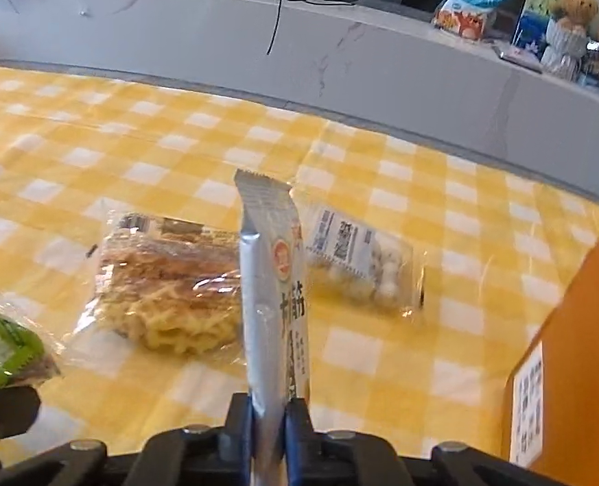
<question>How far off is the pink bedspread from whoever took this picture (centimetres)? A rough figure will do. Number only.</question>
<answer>no pink bedspread in this image</answer>
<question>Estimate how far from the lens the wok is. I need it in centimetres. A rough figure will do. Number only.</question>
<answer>no wok visible</answer>
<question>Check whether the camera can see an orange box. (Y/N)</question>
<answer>Y</answer>
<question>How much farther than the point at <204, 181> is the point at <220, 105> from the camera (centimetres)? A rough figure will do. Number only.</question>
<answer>12</answer>
